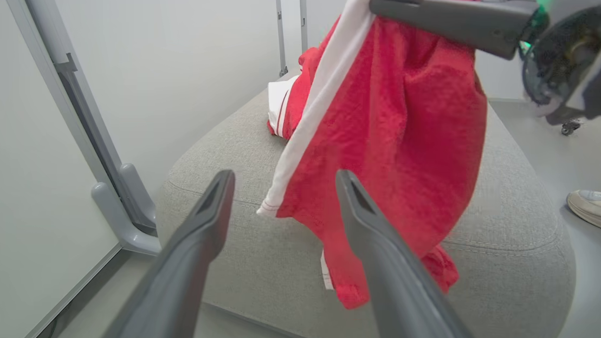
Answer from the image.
- Figure out the depth difference between the point at <71, 241> and the closer point at <543, 199>
- 22.0 centimeters.
- Figure out the depth difference between the point at <83, 335> and the closer point at <403, 105>
- 35.7 centimeters.
- Which would the camera see as farther away: the point at <496, 330> or the point at <253, 315>?
- That would be the point at <253, 315>.
- Tell me the distance from the camera to the point at <84, 59>.
- The depth is 49.1 centimeters.
- Based on this photo, what's the distance between the point at <496, 330> and the point at <543, 199>?
- The distance is about 15.3 centimeters.
- Quick check: how far is the point at <253, 315> from the point at <83, 335>?
- They're about 40.2 centimeters apart.
- How far is the point at <84, 59> away from the point at <71, 241>?
- Just about 36.9 centimeters.
